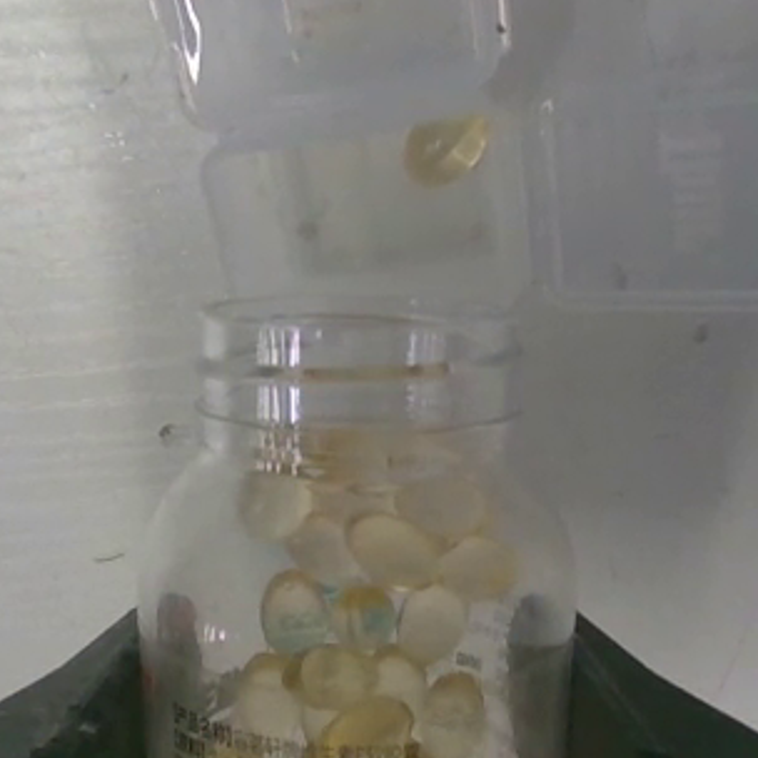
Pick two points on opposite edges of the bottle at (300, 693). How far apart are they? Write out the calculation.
Physical span ≈ 4.7 cm
Endpoints: (148, 693), (564, 693)
Span in pixels = 564 - 148 = 416 px
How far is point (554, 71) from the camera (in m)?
0.133
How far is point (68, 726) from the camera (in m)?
0.091
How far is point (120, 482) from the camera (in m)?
0.172
